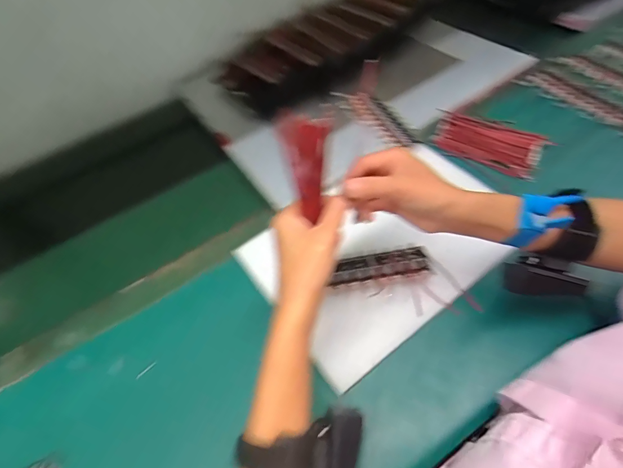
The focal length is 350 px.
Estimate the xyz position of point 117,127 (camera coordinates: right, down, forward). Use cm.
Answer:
(-33.7, -18.5, 60.4)

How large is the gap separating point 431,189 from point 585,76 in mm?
498

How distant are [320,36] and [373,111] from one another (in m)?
0.221

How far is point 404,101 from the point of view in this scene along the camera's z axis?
0.770m

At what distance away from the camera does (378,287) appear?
391 mm

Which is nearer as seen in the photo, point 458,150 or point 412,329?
point 412,329

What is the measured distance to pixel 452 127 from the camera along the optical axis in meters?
0.534

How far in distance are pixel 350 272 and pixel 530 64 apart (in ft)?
1.703

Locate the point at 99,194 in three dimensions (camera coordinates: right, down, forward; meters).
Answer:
(-0.378, -0.071, 0.620)

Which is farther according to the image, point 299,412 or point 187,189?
point 187,189

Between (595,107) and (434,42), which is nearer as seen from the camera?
(595,107)

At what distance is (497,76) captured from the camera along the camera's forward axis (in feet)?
2.141

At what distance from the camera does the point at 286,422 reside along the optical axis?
24.4 cm

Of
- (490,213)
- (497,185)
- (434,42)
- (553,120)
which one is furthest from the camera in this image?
(434,42)

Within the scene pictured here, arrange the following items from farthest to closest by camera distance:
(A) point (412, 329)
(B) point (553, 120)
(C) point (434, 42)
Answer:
1. (C) point (434, 42)
2. (B) point (553, 120)
3. (A) point (412, 329)

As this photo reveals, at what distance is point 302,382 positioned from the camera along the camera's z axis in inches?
10.01

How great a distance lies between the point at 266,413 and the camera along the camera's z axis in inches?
9.48

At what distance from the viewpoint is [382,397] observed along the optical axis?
1.125ft

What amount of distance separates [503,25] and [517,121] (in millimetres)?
333

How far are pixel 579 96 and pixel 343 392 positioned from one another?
0.583 metres

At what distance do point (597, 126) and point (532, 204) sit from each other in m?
0.348

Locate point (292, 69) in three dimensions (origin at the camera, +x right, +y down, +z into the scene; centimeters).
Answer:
(-3.4, -29.0, 61.4)

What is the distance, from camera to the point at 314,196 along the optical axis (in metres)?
0.284
